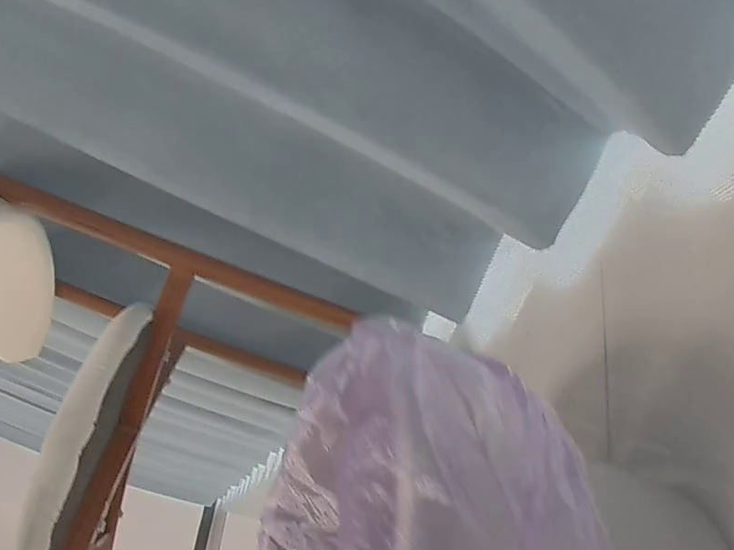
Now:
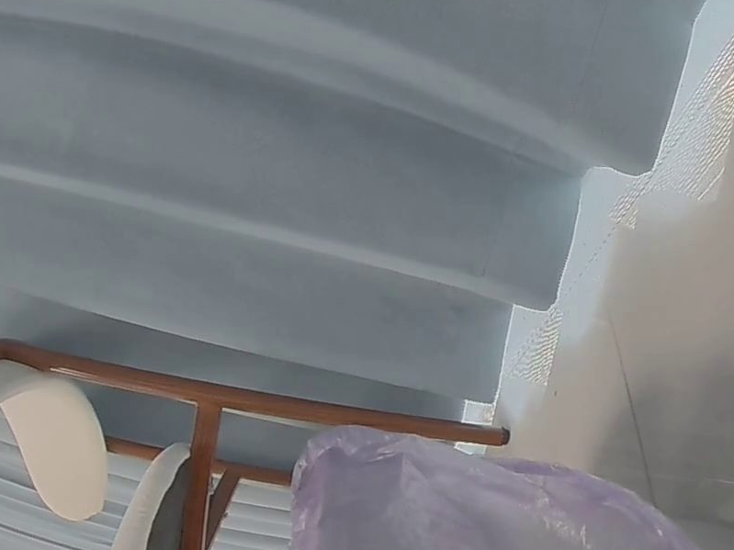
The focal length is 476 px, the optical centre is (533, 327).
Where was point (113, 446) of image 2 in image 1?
[62, 291]
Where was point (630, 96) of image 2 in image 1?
[685, 84]
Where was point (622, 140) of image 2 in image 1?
[665, 119]
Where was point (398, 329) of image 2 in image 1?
[388, 233]
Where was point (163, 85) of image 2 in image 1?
out of view
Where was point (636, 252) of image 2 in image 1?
[641, 224]
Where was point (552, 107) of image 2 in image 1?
[614, 73]
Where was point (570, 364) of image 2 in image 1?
[549, 308]
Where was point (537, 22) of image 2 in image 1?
out of view
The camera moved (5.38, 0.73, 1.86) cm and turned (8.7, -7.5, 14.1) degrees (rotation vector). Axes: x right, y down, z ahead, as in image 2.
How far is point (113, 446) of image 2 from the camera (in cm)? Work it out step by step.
In image 1: (62, 291)
Lens distortion: too large to triangulate
Estimated depth ≈ 63.6 cm
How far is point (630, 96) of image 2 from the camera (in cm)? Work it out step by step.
In image 1: (685, 84)
Lens distortion: too large to triangulate
Estimated depth ≈ 38.5 cm
